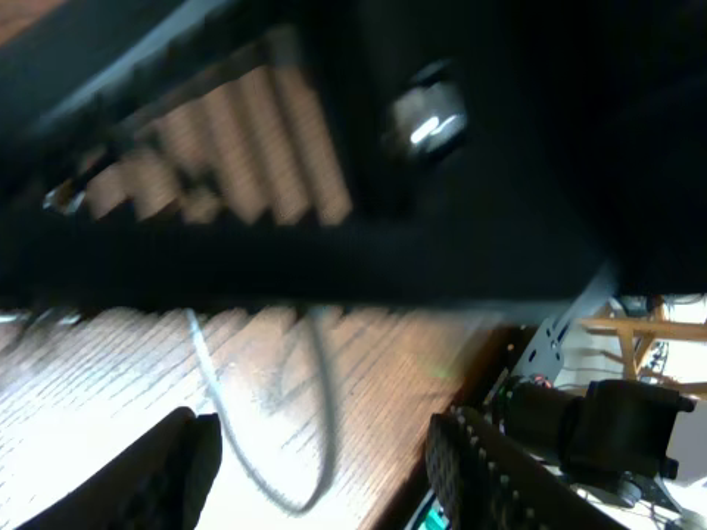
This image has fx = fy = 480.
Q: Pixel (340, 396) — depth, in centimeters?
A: Roughly 35.8 cm
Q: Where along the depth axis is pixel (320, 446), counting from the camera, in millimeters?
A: Roughly 347 mm
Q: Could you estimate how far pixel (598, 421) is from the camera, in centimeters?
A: Roughly 36.6 cm
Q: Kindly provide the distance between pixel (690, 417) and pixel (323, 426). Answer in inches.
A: Roughly 9.9 in
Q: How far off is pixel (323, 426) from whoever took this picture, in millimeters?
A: Roughly 348 mm
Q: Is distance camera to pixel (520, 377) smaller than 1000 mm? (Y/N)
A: Y
